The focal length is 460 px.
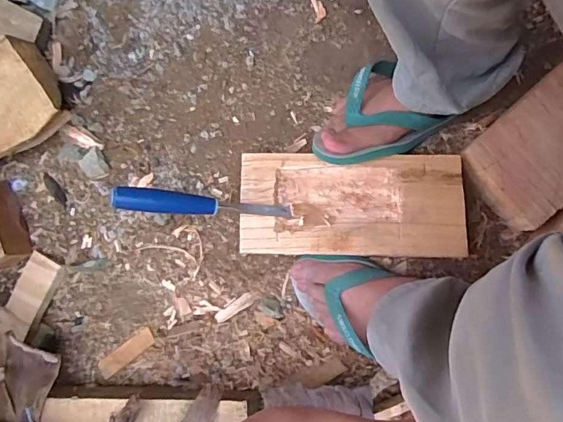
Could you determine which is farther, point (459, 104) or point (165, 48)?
point (165, 48)

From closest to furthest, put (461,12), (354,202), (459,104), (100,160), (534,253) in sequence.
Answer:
(534,253) < (461,12) < (459,104) < (354,202) < (100,160)

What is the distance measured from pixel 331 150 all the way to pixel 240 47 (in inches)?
8.46

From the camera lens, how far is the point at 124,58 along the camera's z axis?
0.66 metres

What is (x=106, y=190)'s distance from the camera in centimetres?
62.3

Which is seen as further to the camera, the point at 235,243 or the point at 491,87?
the point at 235,243

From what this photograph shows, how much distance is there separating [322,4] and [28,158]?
0.46 metres

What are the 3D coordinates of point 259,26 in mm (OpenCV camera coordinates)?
(-30, -248, 627)

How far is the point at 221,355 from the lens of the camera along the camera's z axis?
0.58 metres

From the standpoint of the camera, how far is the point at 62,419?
0.55 meters

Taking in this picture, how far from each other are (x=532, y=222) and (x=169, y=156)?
0.46 meters

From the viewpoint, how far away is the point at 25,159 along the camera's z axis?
0.67 m

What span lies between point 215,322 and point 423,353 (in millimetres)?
344

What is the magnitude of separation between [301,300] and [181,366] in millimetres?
171

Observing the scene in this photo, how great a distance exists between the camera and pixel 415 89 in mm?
489

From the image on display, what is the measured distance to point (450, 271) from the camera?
580 mm

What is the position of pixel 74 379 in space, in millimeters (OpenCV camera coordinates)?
(-278, 228, 632)

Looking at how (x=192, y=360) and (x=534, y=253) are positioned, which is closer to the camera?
(x=534, y=253)

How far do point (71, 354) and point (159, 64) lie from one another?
412 millimetres

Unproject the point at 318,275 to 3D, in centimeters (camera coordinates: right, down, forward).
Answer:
(4.4, 7.5, 54.3)

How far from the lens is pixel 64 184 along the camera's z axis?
0.65 m

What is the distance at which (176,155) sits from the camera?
2.041 ft

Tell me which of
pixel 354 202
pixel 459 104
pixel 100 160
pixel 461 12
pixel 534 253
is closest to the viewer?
pixel 534 253
